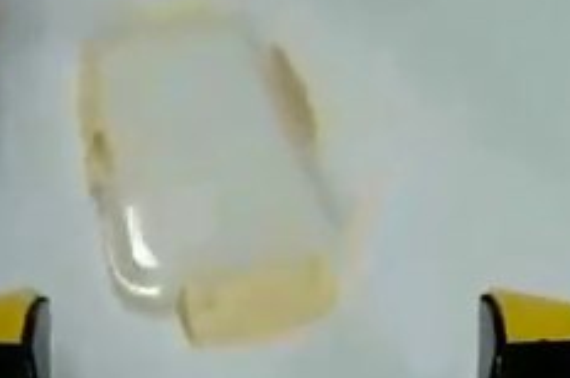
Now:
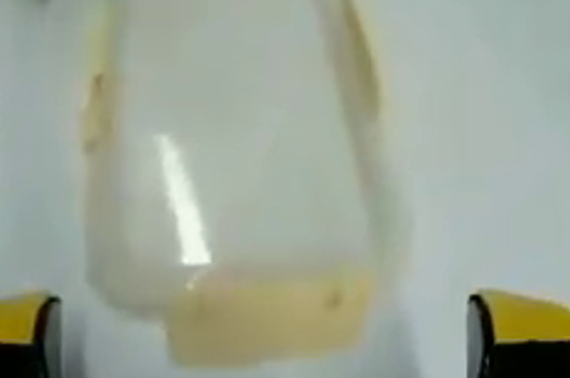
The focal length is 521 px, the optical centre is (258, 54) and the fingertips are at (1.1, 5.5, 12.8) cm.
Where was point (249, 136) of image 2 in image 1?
[218, 168]
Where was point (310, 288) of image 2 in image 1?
[290, 272]
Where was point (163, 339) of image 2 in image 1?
[181, 326]
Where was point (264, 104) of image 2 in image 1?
[224, 143]
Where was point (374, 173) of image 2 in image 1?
[323, 184]
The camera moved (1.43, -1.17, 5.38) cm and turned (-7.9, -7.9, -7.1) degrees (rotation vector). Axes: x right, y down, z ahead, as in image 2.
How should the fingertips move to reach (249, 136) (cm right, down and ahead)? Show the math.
Same point in image 1: (218, 168)
Lens distortion: small
With the camera's turn undone = (218, 168) rotated by (7.9, 7.9, 7.1) degrees = (281, 93)
Parallax in y = 93 - 136 = -43 px
Pixels from centre = 93 - 54 = 39 px
Depth = (focal length * move down - pixels from centre * move ahead) / parallax = (521 * (-1.17) - 39 * 5.38) / (-43) = (-609.57 - 209.82) / (-43) = -819.39 / (-43) = 19.1 cm
Right of the camera = (x - centre x) * depth / focal length = (249 - 258) * 19.1 / 521 = -0.3 cm
Down from the camera = (y - centre y) * depth / focal length = (136 - 54) * 19.1 / 521 = 3.0 cm
From the fingertips = (right, down, depth) - fingertips = (-0.3, 3.0, 19.1) - (1.1, 5.5, 12.8) = (-1.4, -2.5, 6.3) cm
Is that point where the fingertips would close? no
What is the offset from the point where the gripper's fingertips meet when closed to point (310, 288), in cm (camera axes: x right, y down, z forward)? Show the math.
Same point in image 1: (290, 272)
Lens distortion: significant, but it mostly cancels in the depth
With the camera's turn undone = (290, 272) rotated by (7.9, 7.9, 7.1) degrees = (338, 201)
Parallax in y = 201 - 288 = -87 px
Pixels from centre = 201 - 54 = 147 px
Depth = (focal length * move down - pixels from centre * move ahead) / parallax = (521 * (-1.17) - 147 * 5.38) / (-87) = (-609.57 - 790.86) / (-87) = -1400.43 / (-87) = 16.1 cm
Right of the camera ~ 1.8 cm
Down from the camera ~ 7.8 cm
From the fingertips = (right, down, depth) - fingertips = (1.8, 7.8, 16.1) - (1.1, 5.5, 12.8) = (0.7, 2.3, 3.3) cm
Is that point where the fingertips would close? no
